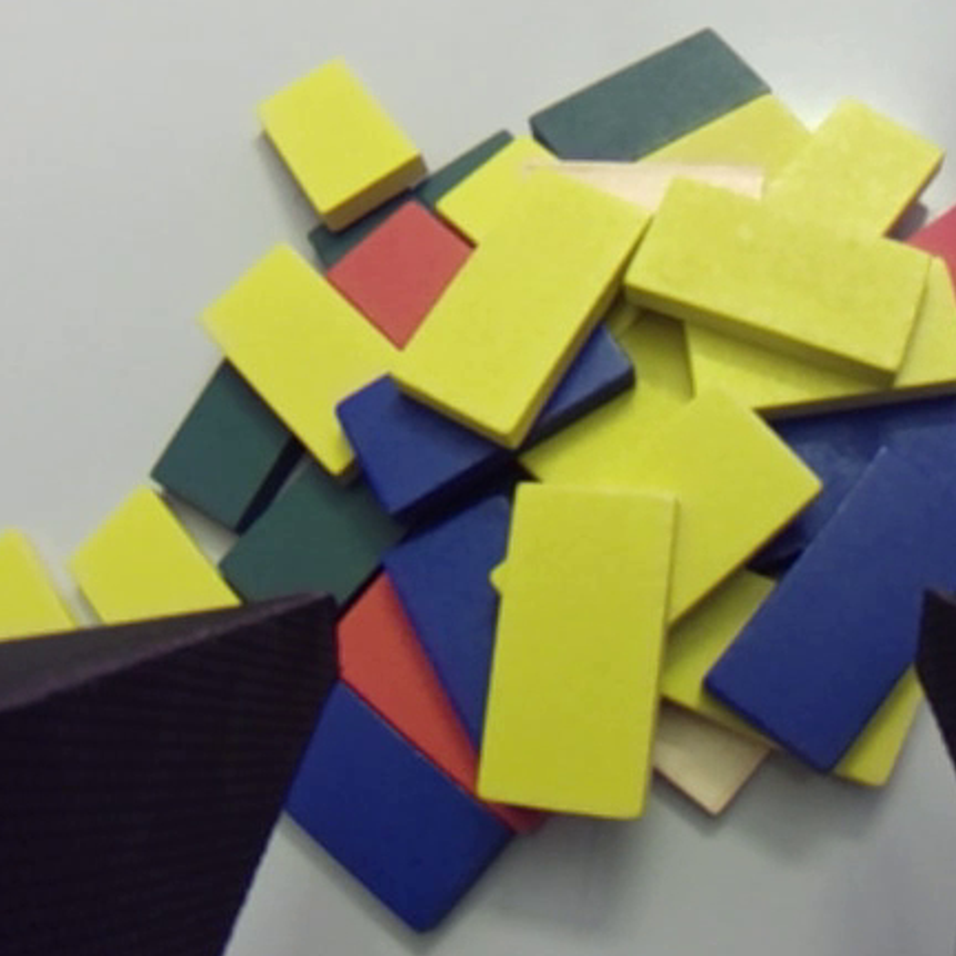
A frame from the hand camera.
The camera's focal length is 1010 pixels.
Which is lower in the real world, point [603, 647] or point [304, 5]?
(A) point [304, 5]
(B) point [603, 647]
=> (A) point [304, 5]
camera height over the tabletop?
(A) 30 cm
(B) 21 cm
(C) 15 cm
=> (C) 15 cm
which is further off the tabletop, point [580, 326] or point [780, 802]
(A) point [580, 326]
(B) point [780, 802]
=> (A) point [580, 326]
